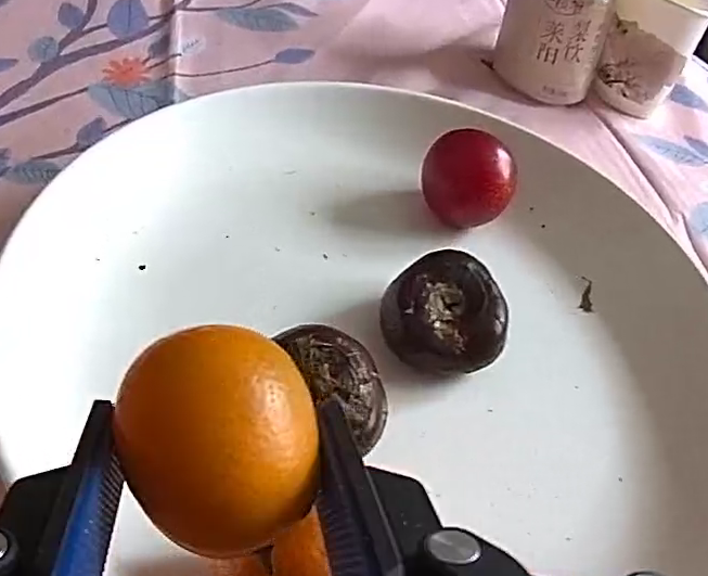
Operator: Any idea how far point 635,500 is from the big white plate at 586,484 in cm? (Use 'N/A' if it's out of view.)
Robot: roughly 1.9 cm
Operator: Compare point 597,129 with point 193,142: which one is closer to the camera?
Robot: The closer one is point 193,142.
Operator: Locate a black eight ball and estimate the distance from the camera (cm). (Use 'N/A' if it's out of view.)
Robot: N/A
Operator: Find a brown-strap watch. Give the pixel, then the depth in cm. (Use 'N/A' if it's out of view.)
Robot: N/A
